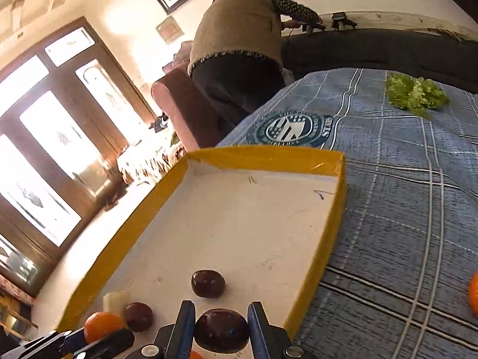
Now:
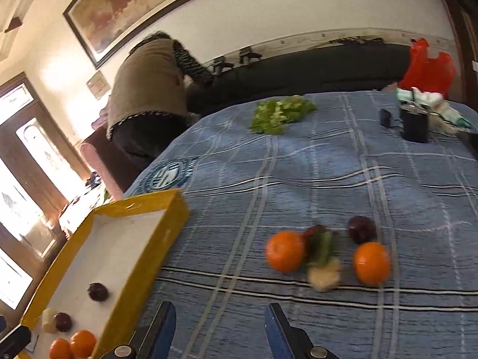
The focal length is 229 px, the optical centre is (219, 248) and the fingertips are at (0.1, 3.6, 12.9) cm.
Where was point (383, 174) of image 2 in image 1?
out of view
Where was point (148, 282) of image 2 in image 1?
[315, 289]
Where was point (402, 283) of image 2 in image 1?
out of view
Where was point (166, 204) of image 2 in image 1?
[326, 170]
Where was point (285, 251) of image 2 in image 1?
out of view
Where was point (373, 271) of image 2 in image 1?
out of view
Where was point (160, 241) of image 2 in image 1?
[334, 227]
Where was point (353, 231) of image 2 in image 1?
out of view
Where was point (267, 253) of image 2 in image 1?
[475, 290]
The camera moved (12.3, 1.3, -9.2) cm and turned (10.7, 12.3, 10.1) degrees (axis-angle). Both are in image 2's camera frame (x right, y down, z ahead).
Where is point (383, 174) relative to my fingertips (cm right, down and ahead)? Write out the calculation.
In image 1: out of view, so can't triangulate
Depth by eye ≈ 20.4 cm
Right of the camera ≈ 19.1 cm
Down from the camera ≈ -8.6 cm
Offset = (right, down, depth) - fingertips = (19.1, -8.6, 20.4) - (0.1, 3.6, 12.9) = (19.0, -12.2, 7.5) cm
Would the fingertips close on that exact spot? no
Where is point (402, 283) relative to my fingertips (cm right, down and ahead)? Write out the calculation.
In image 1: out of view, so can't triangulate
Depth by eye ≈ 14.5 cm
Right of the camera ≈ 15.5 cm
Down from the camera ≈ 2.9 cm
Offset = (right, down, depth) - fingertips = (15.5, 2.9, 14.5) - (0.1, 3.6, 12.9) = (15.4, -0.7, 1.6) cm
Would the fingertips close on that exact spot? no
